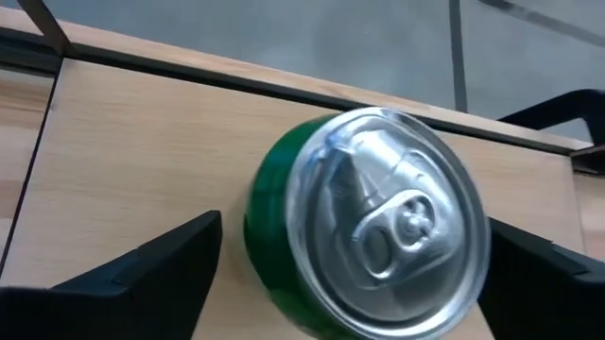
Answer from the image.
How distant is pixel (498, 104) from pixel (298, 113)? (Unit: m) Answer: 1.779
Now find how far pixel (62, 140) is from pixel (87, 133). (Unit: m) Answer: 0.011
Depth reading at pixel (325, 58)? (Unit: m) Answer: 1.300
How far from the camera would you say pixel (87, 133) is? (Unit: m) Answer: 0.160
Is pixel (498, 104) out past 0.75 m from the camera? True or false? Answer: true
